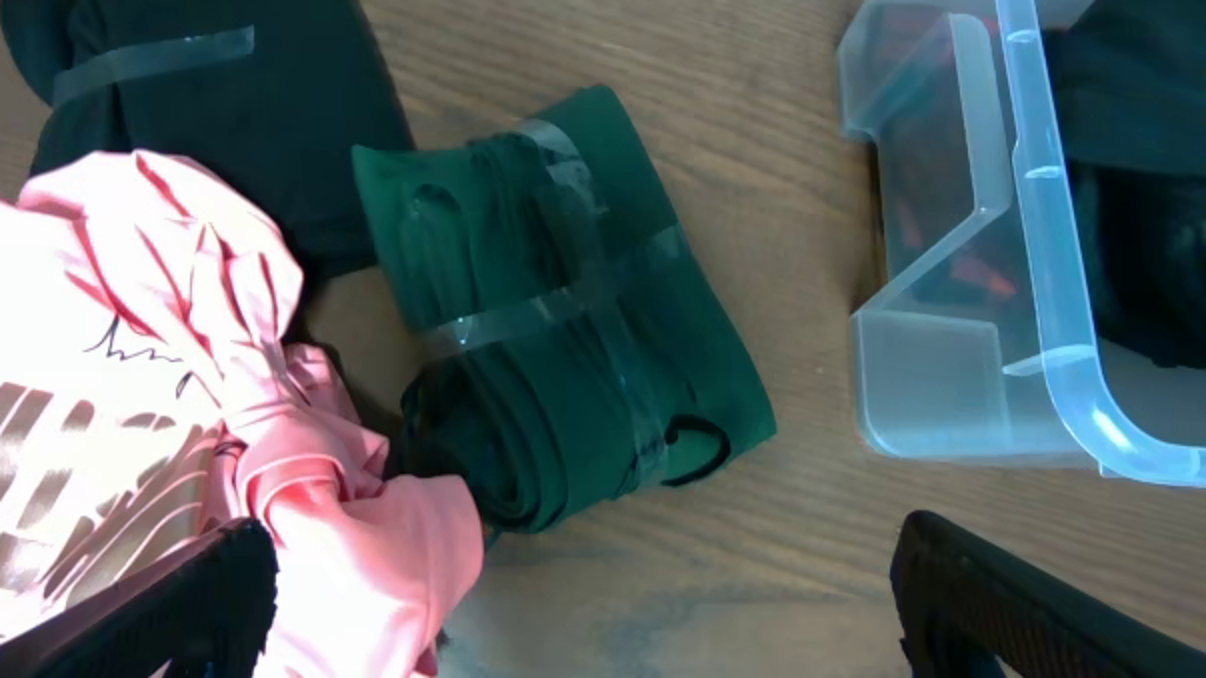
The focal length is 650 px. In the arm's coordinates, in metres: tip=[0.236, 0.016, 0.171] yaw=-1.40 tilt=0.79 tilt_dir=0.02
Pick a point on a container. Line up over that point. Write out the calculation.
Container: pixel (995, 387)
Spot straight below the gripper: (502, 540)
Error right in the image: about 0.151 m
Error up in the image: about 0.049 m
Image right, in the arm's axes = (cos(yaw), sin(yaw)) = (cos(-1.40), sin(-1.40)) = (0.170, -0.985)
Image up, in the arm's axes = (-sin(yaw), cos(yaw)) = (0.985, 0.170)
Move = error right * image right + error up * image up = 0.151 * (0.170, -0.985) + 0.049 * (0.985, 0.170) = (0.074, -0.140) m
Target = tip + move = (0.236, 0.016) + (0.074, -0.140) = (0.310, -0.124) m
Distance to move = sqrt(0.074^2 + (-0.140)^2) = 0.158 m
Lined up before the move (within 0.02 m)? 0.158 >= 0.02, so no
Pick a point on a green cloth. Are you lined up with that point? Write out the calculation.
Green cloth: pixel (267, 115)
Spot straight below the gripper: (502, 540)
Error right in the image: about -0.105 m
Error up in the image: about 0.164 m
Image right, in the arm's axes = (cos(yaw), sin(yaw)) = (cos(-1.40), sin(-1.40)) = (0.170, -0.985)
Image up, in the arm's axes = (-sin(yaw), cos(yaw)) = (0.985, 0.170)
Move = error right * image right + error up * image up = -0.105 * (0.170, -0.985) + 0.164 * (0.985, 0.170) = (0.144, 0.131) m
Target = tip + move = (0.236, 0.016) + (0.144, 0.131) = (0.380, 0.147) m
Distance to move = sqrt(0.144^2 + 0.131^2) = 0.195 m
Lined up (within 0.02 m)? 0.195 >= 0.02, so no
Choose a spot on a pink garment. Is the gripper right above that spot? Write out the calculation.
Pink garment: pixel (133, 421)
Spot straight below the gripper: (502, 540)
Error right in the image: about -0.130 m
Error up in the image: about 0.038 m
Image right, in the arm's axes = (cos(yaw), sin(yaw)) = (cos(-1.40), sin(-1.40)) = (0.170, -0.985)
Image up, in the arm's axes = (-sin(yaw), cos(yaw)) = (0.985, 0.170)
Move = error right * image right + error up * image up = -0.130 * (0.170, -0.985) + 0.038 * (0.985, 0.170) = (0.015, 0.135) m
Target = tip + move = (0.236, 0.016) + (0.015, 0.135) = (0.251, 0.151) m
Distance to move = sqrt(0.015^2 + 0.135^2) = 0.136 m
Lined up (within 0.02 m)? 0.136 >= 0.02, so no
